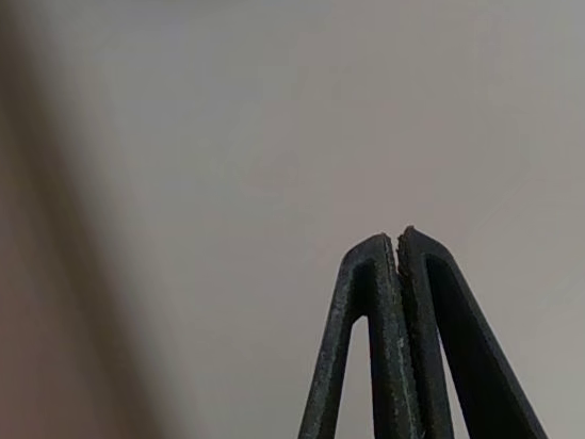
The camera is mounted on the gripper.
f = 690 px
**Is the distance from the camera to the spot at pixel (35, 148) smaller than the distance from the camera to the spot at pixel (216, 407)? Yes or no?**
yes

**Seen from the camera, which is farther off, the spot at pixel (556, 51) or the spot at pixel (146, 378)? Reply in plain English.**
Looks like the spot at pixel (556, 51).

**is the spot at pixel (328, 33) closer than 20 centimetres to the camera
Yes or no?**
no

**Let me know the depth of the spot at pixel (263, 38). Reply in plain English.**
It's 33.0 centimetres away.

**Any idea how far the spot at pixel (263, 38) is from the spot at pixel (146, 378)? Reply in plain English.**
Roughly 18.9 centimetres.

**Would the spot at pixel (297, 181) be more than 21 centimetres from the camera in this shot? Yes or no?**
yes

